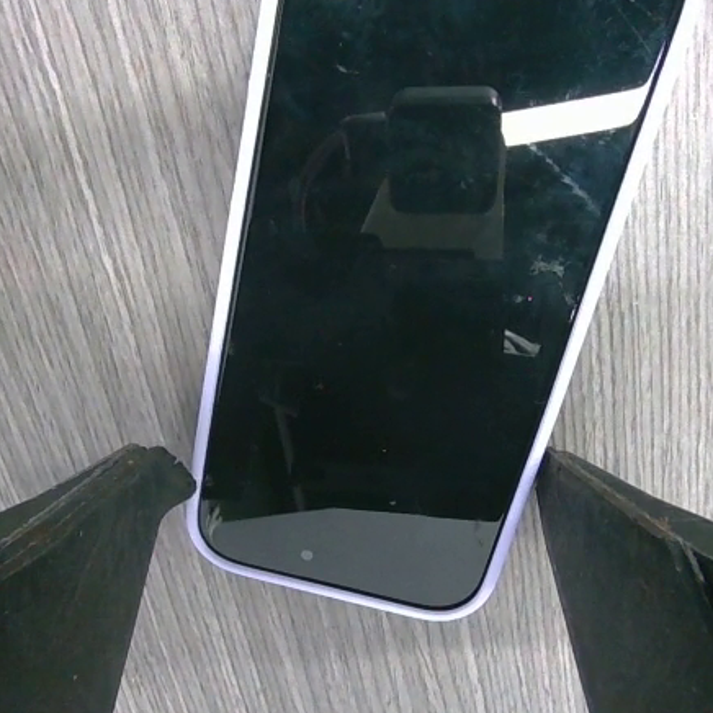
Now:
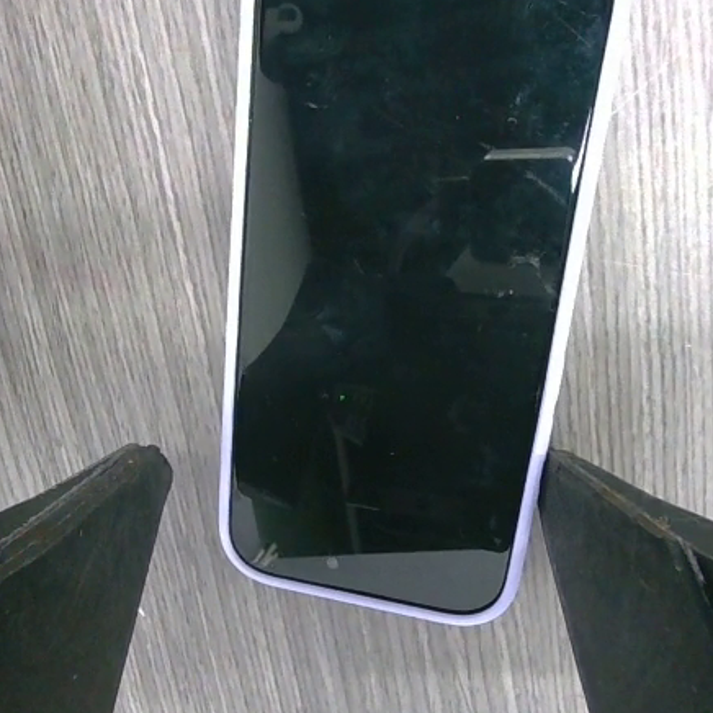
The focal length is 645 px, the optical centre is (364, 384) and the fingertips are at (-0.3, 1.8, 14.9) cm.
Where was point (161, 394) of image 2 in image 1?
[85, 380]
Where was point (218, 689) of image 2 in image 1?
[172, 678]
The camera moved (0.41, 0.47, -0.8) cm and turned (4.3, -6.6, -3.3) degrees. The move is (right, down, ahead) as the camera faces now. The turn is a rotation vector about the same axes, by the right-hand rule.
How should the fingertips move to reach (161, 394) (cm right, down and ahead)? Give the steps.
Same point in image 1: (85, 380)
Lens distortion: small
With the camera's turn undone = (85, 380) rotated by (-4.3, 6.6, 3.3) degrees = (168, 414)
Disparity in y = 414 − 394 = 20 px
Pixels from centre = 414 − 384 = 30 px
Depth = (focal length × move down − pixels from centre × move ahead) ÷ disparity = (645 × 0.47 − 30 × (-0.8)) ÷ 20 = (303.15 − (-24)) ÷ 20 = 327.15 ÷ 20 = 16.4 cm
Right of the camera = (x − centre x) × depth ÷ focal length = (161 − 364) × 16.4 ÷ 645 = -5.2 cm
Down from the camera = (y − centre y) × depth ÷ focal length = (394 − 384) × 16.4 ÷ 645 = 0.3 cm
Offset = (right, down, depth) − fingertips = (-5.2, 0.3, 16.4) − (-0.3, 1.8, 14.9) = (-4.9, -1.5, 1.5) cm
Would closing now pinch that exact spot? no
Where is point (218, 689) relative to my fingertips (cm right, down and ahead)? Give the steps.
Same point in image 1: (172, 678)
Lens distortion: small
With the camera's turn undone = (172, 678) rotated by (-4.3, 6.6, 3.3) degrees = (227, 719)
Disparity in y = 719 − 689 = 30 px
Pixels from centre = 719 − 384 = 335 px
Depth = (focal length × move down − pixels from centre × move ahead) ÷ disparity = (645 × 0.47 − 335 × (-0.8)) ÷ 30 = (303.15 − (-268)) ÷ 30 = 571.15 ÷ 30 = 19.0 cm
Right of the camera ≈ -4.4 cm
Down from the camera ≈ 9.1 cm
Offset = (right, down, depth) − fingertips = (-4.4, 9.1, 19.0) − (-0.3, 1.8, 14.9) = (-4.1, 7.3, 4.1) cm
Would closing now pinch that exact spot? no
